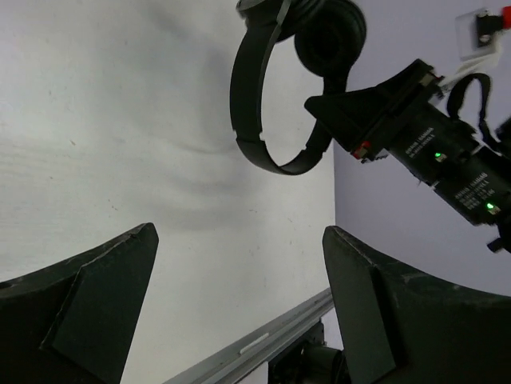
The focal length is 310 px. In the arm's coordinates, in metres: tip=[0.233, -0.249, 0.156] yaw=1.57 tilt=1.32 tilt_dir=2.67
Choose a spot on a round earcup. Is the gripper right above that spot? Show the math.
Round earcup: pixel (329, 44)
Going straight down, the gripper lands at: (72, 234)
Gap right in the image ≈ 0.140 m
Gap up in the image ≈ 0.178 m
Image right, in the arm's axes = (cos(yaw), sin(yaw)) = (cos(1.57), sin(1.57)) = (0.001, 1.000)
Image up, in the arm's axes = (-sin(yaw), cos(yaw)) = (-1.000, 0.001)
Move = gap right × image right + gap up × image up = 0.140 × (0.001, 1.000) + 0.178 × (-1.000, 0.001) = (-0.178, 0.140) m
Goal = tip + move = (0.233, -0.249) + (-0.178, 0.140) = (0.055, -0.109) m
Distance to move = √((-0.178)² + 0.140²) = 0.226 m
Lined up (within 0.02 m)? 0.226 ≥ 0.02, so no
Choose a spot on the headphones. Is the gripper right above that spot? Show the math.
Headphones: pixel (329, 28)
Going straight down, the gripper lands at: (72, 234)
Gap right in the image ≈ 0.131 m
Gap up in the image ≈ 0.187 m
Image right, in the arm's axes = (cos(yaw), sin(yaw)) = (cos(1.57), sin(1.57)) = (0.001, 1.000)
Image up, in the arm's axes = (-sin(yaw), cos(yaw)) = (-1.000, 0.001)
Move = gap right × image right + gap up × image up = 0.131 × (0.001, 1.000) + 0.187 × (-1.000, 0.001) = (-0.187, 0.131) m
Goal = tip + move = (0.233, -0.249) + (-0.187, 0.131) = (0.046, -0.118) m
Distance to move = √((-0.187)² + 0.131²) = 0.228 m
Lined up (within 0.02 m)? 0.228 ≥ 0.02, so no
